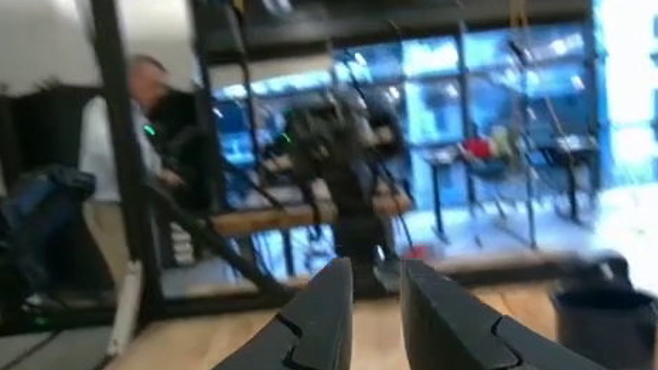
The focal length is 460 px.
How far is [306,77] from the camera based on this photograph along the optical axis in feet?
13.42

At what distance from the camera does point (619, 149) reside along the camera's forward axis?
13.423 feet

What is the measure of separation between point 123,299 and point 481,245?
3.11 metres

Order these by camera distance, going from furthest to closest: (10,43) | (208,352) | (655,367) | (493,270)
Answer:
(10,43) → (493,270) → (208,352) → (655,367)

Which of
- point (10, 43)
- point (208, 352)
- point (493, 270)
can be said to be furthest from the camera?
point (10, 43)

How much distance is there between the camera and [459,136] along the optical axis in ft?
13.50

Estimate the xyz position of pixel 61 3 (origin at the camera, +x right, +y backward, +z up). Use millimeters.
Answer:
(-2006, -3552, 1358)

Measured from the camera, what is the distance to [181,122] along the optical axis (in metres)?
3.06

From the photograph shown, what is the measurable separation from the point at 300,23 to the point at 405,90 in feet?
3.52

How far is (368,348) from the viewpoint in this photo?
1.926ft

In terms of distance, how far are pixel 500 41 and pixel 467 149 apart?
3.172ft

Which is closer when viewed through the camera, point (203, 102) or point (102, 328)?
point (102, 328)

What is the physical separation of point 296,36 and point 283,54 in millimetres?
192

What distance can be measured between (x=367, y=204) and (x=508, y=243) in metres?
3.05

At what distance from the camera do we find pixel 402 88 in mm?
4083

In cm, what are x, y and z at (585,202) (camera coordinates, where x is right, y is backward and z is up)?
(233.7, -412.7, -15.4)

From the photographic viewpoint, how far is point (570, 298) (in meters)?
0.48

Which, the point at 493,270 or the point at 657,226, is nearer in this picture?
the point at 493,270

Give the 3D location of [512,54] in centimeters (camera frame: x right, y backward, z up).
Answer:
(161.1, -403.4, 113.8)

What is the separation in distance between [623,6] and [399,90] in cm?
207.4

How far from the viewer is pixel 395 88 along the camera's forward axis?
4.09 metres

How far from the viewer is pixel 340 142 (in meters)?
0.58
